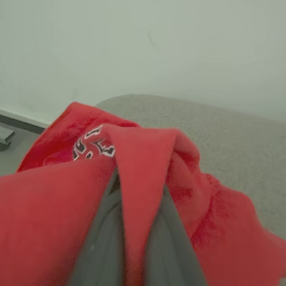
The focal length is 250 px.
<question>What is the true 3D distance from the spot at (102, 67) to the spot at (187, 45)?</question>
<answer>19.6 centimetres</answer>
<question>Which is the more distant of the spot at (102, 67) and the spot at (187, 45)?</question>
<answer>The spot at (102, 67)</answer>
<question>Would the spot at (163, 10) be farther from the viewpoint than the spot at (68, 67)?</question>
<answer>Nope</answer>
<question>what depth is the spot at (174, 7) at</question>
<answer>43.5 centimetres</answer>
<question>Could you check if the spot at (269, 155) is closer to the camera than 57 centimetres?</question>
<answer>Yep</answer>
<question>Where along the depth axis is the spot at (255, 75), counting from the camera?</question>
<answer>45.4 centimetres</answer>
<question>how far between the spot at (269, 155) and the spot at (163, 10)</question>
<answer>31.1 centimetres</answer>
